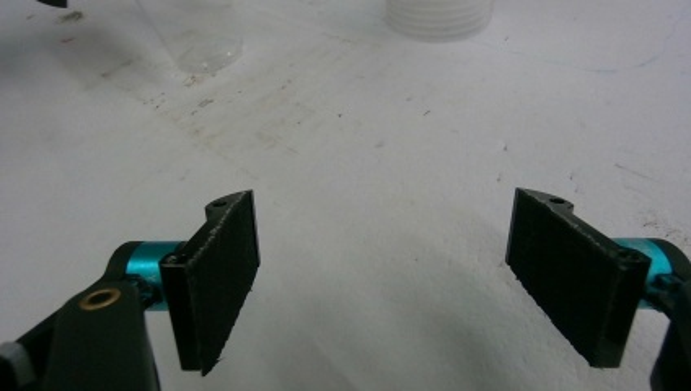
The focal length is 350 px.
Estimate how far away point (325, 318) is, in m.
0.12
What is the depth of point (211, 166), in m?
0.17
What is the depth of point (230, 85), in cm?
21.3
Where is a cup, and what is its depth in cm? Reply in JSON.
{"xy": [435, 20], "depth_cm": 21.1}
